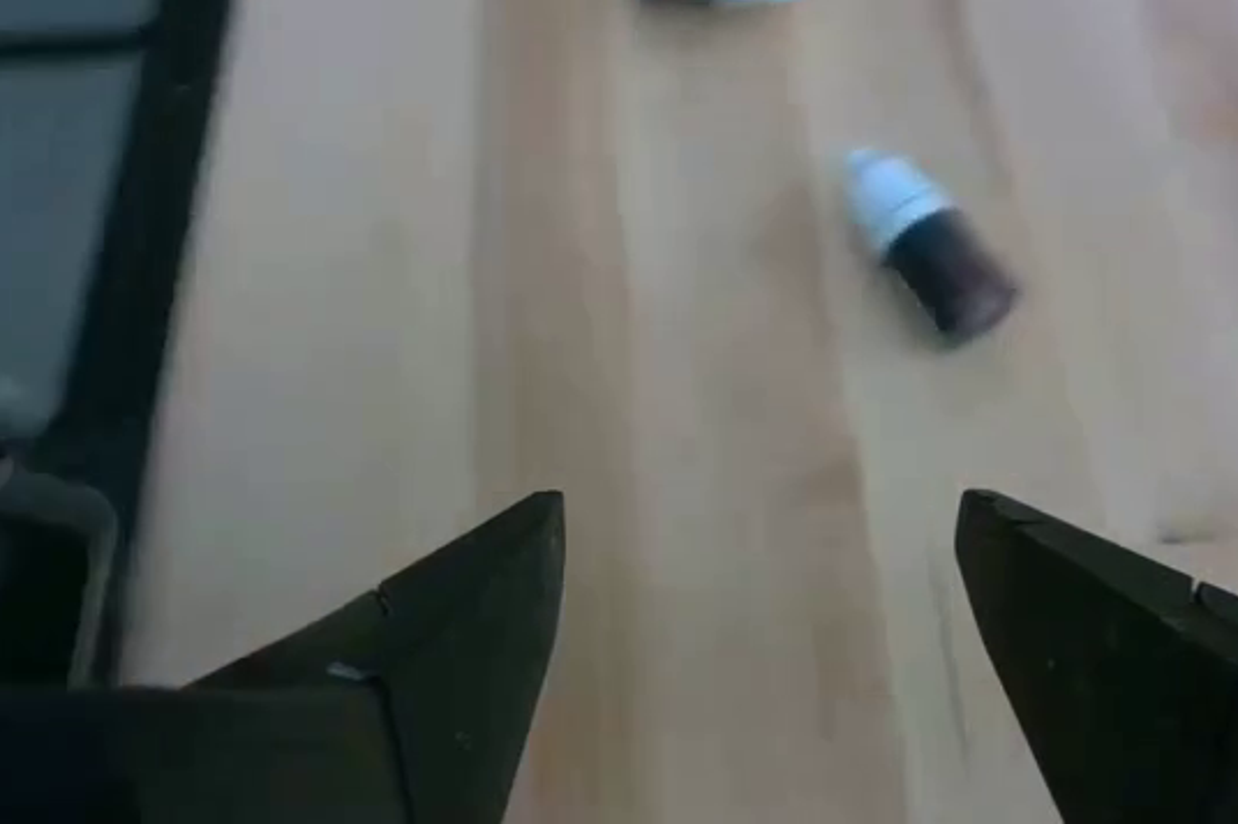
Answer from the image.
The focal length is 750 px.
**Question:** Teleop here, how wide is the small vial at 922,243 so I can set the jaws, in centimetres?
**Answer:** 2 centimetres.

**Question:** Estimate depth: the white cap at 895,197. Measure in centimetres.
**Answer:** 15 centimetres.

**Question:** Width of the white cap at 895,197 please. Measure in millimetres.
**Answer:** 16 millimetres.

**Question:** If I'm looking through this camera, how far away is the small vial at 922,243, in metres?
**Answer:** 0.15 metres.

